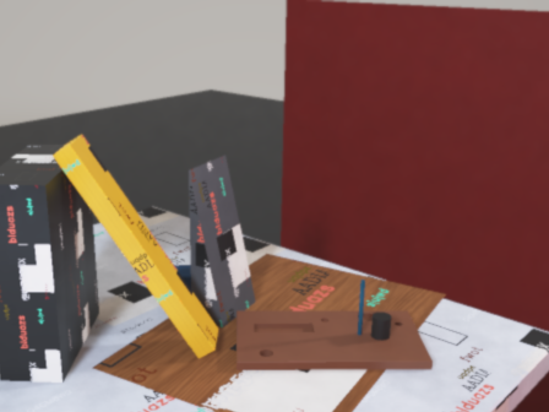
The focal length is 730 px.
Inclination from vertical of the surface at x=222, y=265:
13°
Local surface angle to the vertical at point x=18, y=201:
0°
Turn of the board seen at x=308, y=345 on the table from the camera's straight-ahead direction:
87°
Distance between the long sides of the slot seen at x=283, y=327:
1.9 cm
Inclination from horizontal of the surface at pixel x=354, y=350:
0°
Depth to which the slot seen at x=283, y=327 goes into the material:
0.5 cm
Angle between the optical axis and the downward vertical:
72°
